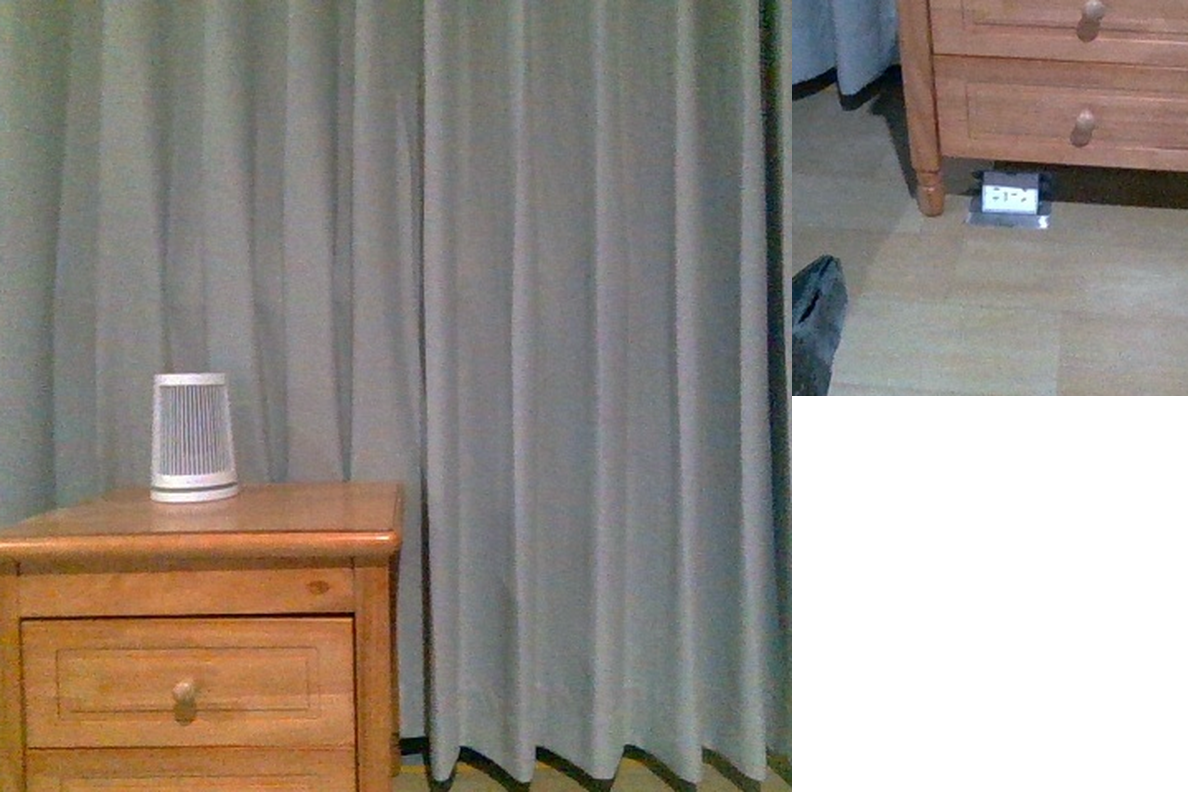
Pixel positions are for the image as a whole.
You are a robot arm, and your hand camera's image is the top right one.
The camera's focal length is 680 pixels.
depth of the white socket box at <1011, 198>
(1) 3333 millimetres
(2) 1771 millimetres
(3) 6273 millimetres
(4) 941 millimetres
Answer: (4) 941 millimetres
For this image, determine the depth of the surface at <948, 68>.
(1) 1453 millimetres
(2) 777 millimetres
Answer: (2) 777 millimetres
Is distance camera to the surface at <925, 71> smaller than 1200 millimetres?
(1) Yes
(2) No
Answer: (1) Yes
What's the spatial distance between the white socket box at <1011, 198> and the surface at <948, 68>?
(1) 235 millimetres
(2) 133 millimetres
Answer: (1) 235 millimetres
Checking: how far is the surface at <1037, 63> from my camera right now?
(1) 758 millimetres
(2) 4318 millimetres
(3) 1354 millimetres
(4) 2418 millimetres
Answer: (1) 758 millimetres
Give the depth of the surface at <1016, 42> relative to the camera.
(1) 1388 millimetres
(2) 745 millimetres
Answer: (2) 745 millimetres
